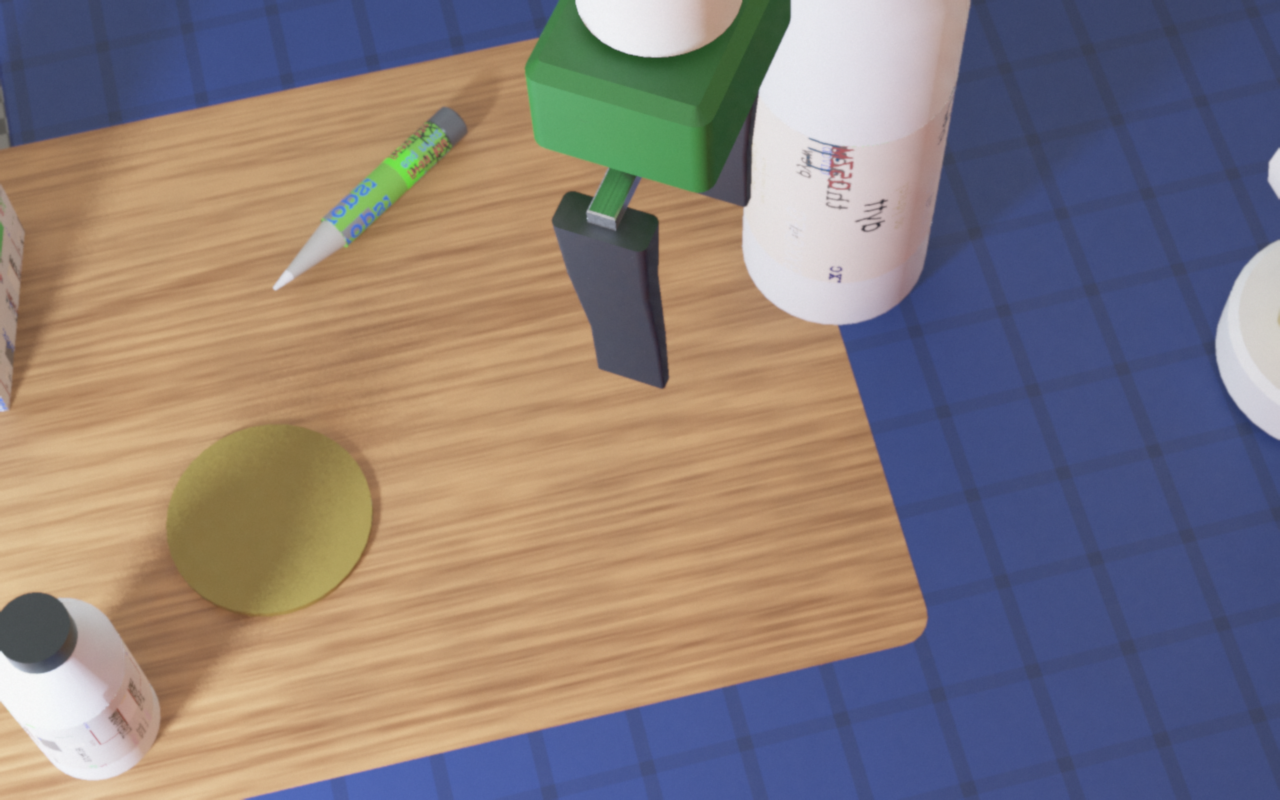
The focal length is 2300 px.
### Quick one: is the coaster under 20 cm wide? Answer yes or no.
yes

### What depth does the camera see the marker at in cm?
about 110.7 cm

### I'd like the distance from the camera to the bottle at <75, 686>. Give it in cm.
about 92.1 cm

